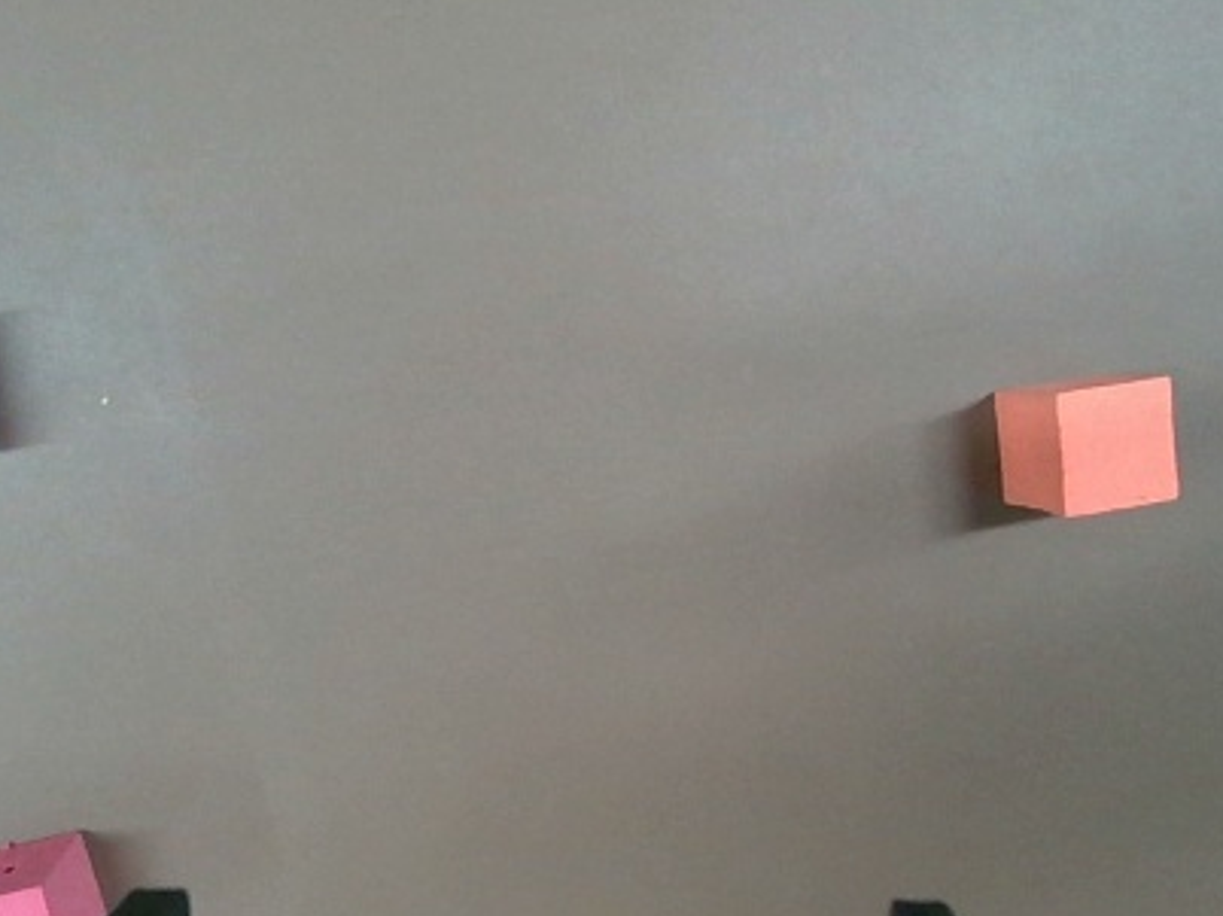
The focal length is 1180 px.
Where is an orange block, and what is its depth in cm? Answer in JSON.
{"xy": [1081, 445], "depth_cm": 55.0}
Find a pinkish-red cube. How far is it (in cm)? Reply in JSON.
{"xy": [7, 911], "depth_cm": 50.8}
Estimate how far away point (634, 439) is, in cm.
57.9
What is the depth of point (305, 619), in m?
0.566
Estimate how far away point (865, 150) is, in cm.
57.6
